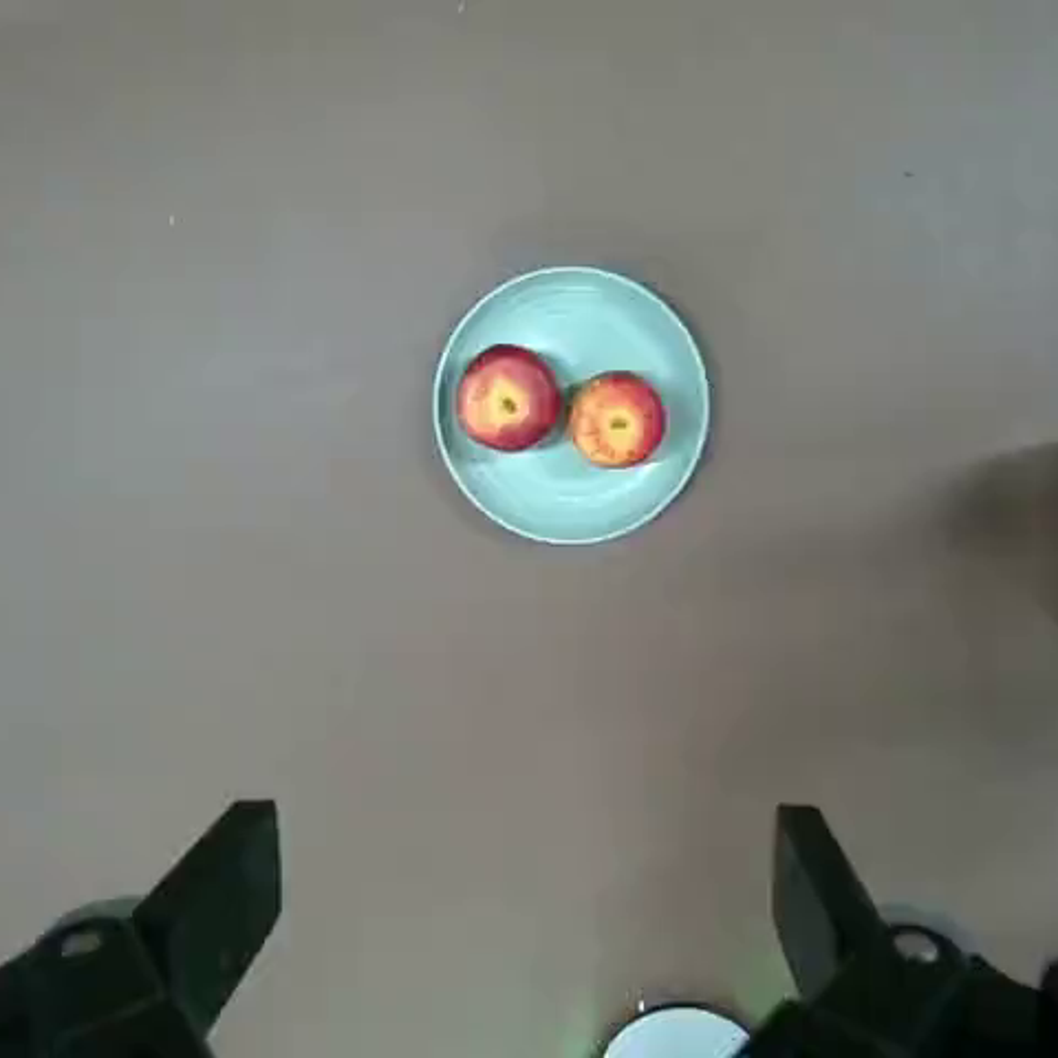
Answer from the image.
Held up at the same distance, which would hide a smaller area of the wall behind it, the green plate near (589, 320) or the apple near (508, 395)?
[A] the green plate
[B] the apple
Answer: [B]
Comparing the green plate near (589, 320) with the apple near (508, 395), is it an error to call the green plate near (589, 320) the larger one?
[A] no
[B] yes
Answer: [A]
